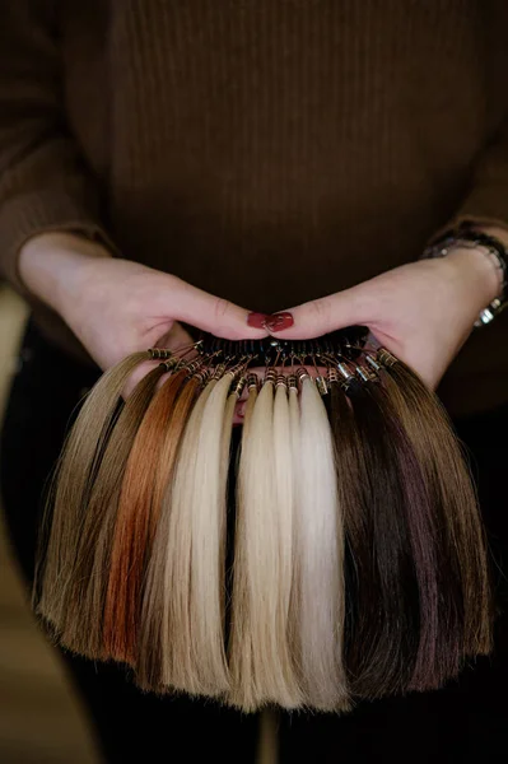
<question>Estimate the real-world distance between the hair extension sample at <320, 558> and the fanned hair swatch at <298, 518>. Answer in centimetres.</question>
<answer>2.7 cm</answer>
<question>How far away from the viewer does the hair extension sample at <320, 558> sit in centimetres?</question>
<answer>59.9 cm</answer>
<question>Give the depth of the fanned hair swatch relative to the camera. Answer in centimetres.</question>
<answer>59.8 cm</answer>
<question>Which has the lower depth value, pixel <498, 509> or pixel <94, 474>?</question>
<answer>pixel <94, 474></answer>
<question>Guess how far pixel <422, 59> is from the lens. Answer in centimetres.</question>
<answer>70.6 cm</answer>
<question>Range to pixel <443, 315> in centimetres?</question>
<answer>68.6 cm</answer>
